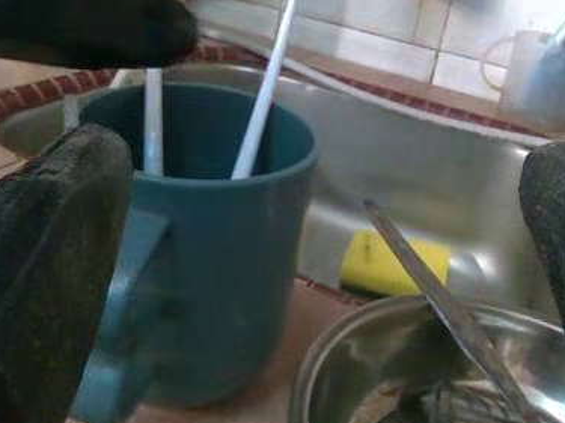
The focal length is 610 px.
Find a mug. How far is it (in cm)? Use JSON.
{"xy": [193, 321], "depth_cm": 17.1}
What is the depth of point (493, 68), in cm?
62.0
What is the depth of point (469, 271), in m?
0.568
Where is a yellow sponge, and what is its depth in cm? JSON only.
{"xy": [369, 267], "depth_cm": 54.8}
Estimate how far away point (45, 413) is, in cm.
6.8
